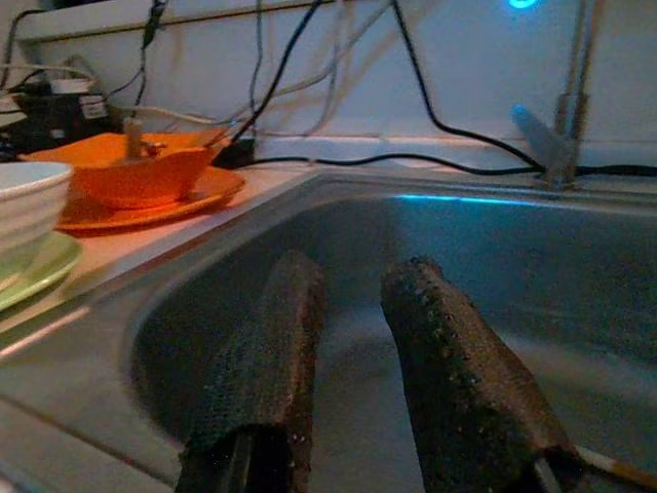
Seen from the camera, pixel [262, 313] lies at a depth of 74mm.
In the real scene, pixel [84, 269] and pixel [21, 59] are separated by 679mm, point to point.
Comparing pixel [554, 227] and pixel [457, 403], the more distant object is pixel [554, 227].
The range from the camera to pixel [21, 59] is 730mm.
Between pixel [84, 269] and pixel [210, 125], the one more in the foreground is pixel [84, 269].
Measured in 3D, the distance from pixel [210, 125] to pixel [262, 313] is 582mm.
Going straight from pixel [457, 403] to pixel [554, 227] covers 363mm.
